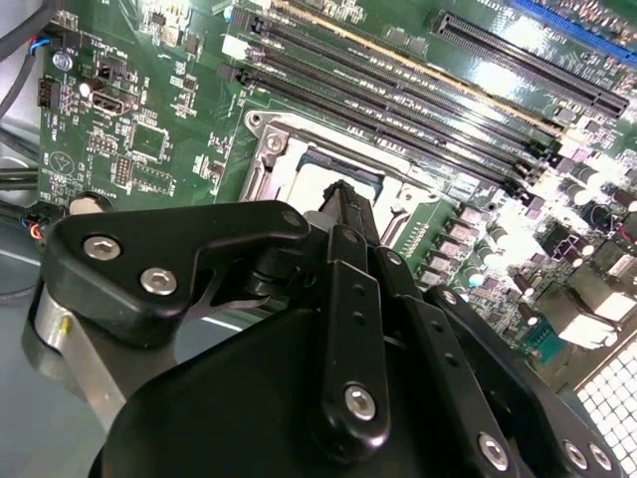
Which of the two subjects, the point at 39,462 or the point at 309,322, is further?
the point at 39,462

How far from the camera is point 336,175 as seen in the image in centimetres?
19.0

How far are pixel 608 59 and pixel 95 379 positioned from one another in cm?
21.7

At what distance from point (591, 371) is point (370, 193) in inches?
6.08

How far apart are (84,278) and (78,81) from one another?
154 mm

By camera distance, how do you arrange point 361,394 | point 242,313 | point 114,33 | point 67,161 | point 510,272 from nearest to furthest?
point 361,394, point 114,33, point 67,161, point 510,272, point 242,313

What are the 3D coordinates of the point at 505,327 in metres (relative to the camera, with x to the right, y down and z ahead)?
(0.116, 0.056, 0.242)

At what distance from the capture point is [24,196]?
8.87 inches

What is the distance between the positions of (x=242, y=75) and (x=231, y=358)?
0.421 ft

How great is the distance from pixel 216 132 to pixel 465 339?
143 mm

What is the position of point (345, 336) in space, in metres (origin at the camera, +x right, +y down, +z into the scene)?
(0.006, 0.020, 0.078)

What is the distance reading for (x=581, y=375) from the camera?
0.215 metres

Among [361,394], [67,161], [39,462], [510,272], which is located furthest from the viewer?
[510,272]

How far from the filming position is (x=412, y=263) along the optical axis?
22.1 centimetres

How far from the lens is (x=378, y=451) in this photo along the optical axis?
6.6cm

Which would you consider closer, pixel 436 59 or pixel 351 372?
pixel 351 372

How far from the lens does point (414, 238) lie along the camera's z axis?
0.701 ft

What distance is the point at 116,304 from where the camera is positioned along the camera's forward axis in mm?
68

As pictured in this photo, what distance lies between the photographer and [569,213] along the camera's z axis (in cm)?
20.4

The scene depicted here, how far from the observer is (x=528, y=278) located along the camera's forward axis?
0.735ft

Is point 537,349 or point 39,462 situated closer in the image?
point 39,462

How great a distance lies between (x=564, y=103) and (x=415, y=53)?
73 mm

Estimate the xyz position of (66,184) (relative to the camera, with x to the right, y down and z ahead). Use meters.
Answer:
(-0.132, -0.027, 0.206)
